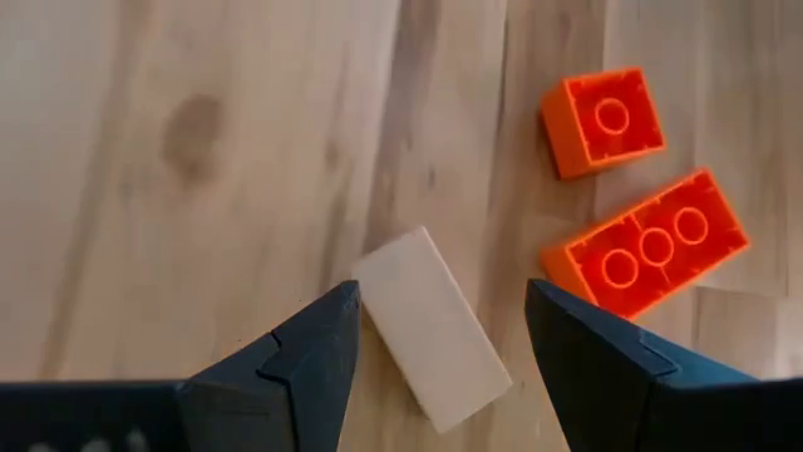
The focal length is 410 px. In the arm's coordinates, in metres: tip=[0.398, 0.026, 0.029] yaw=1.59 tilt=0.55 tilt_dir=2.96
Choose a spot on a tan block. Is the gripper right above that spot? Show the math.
Tan block: pixel (430, 329)
Going straight down, the gripper lands at: (431, 298)
Gap right in the image ~ 0.000 m
Gap up in the image ~ -0.010 m
Image right, in the arm's axes = (cos(yaw), sin(yaw)) = (cos(1.59), sin(1.59)) = (-0.019, 1.000)
Image up, in the arm's axes = (-sin(yaw), cos(yaw)) = (-1.000, -0.019)
Move = gap right * image right + gap up * image up = 0.000 * (-0.019, 1.000) + (-0.010) * (-1.000, -0.019) = (0.010, 0.000) m
Goal = tip + move = (0.398, 0.026) + (0.010, 0.000) = (0.408, 0.026) m
Distance to move = sqrt(0.010**2 + 0.000**2) = 0.010 m
Lined up (within 0.02 m)? 0.010 < 0.02, so yes
